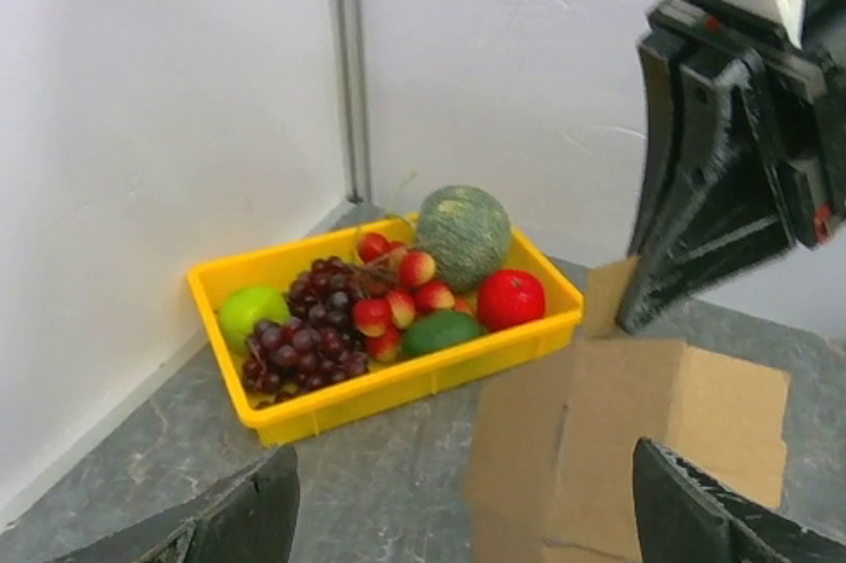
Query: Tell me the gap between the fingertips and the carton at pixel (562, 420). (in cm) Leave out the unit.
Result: 15.1
